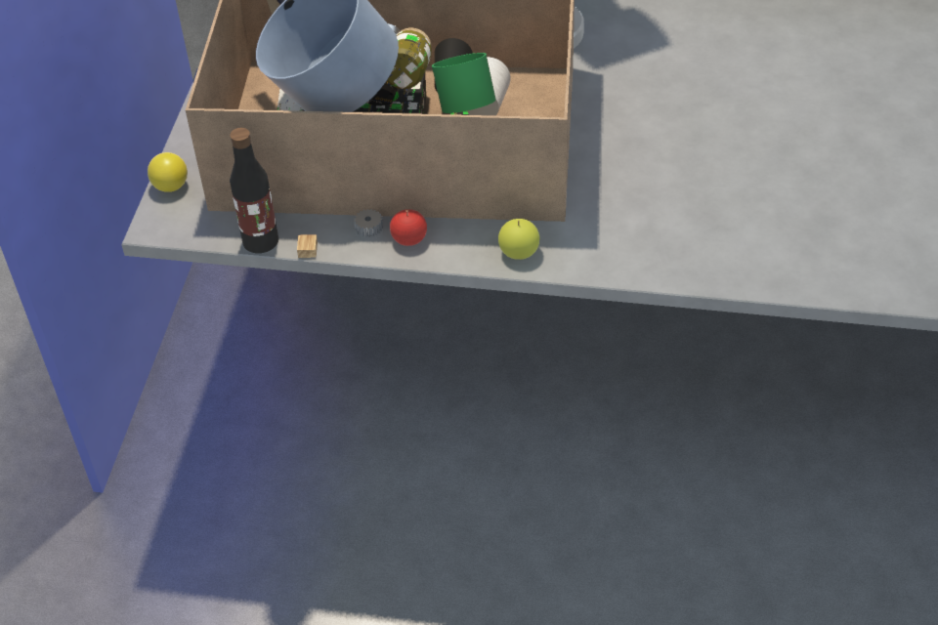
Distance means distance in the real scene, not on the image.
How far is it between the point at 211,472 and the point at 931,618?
56.39 inches

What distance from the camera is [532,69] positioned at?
2.74 meters

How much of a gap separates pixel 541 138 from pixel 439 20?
1.477 feet

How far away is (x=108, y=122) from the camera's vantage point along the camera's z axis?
2883 mm

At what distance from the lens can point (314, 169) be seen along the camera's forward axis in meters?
2.43

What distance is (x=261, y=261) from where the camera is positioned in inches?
96.57

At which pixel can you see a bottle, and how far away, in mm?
(252, 196), 2357 mm

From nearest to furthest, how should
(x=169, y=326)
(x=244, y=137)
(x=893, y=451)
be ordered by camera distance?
(x=244, y=137) < (x=893, y=451) < (x=169, y=326)

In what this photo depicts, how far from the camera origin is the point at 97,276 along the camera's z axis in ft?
9.51

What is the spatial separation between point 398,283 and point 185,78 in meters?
0.65

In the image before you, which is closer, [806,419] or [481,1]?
[481,1]

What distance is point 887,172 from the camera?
8.291ft

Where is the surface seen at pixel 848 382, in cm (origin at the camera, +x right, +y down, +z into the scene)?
(80.0, 14.7, 316.1)

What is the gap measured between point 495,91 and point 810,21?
697 mm

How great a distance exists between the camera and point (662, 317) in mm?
3301

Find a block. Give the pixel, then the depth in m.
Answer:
(307, 246), 2.431 m

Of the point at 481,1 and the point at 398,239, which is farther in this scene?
the point at 481,1

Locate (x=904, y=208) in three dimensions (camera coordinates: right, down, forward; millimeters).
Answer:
(716, -171, 2468)

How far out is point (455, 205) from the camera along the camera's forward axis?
2.47 metres
